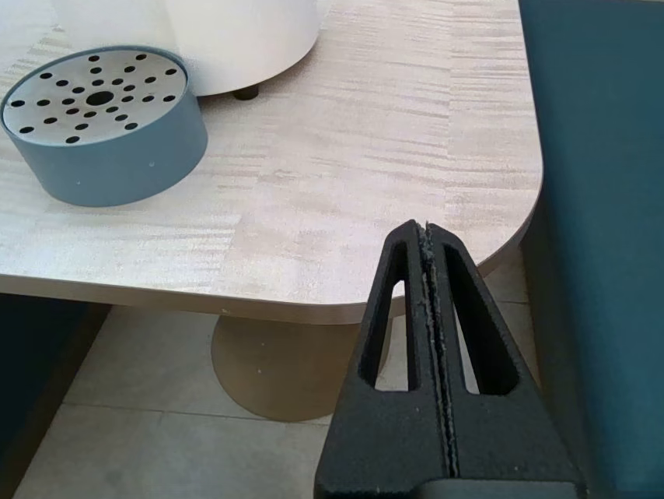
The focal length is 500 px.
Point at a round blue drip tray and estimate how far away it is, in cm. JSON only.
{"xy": [101, 123], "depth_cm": 31.4}
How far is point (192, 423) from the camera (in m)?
0.99
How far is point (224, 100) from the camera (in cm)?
41.3
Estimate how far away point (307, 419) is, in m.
0.99
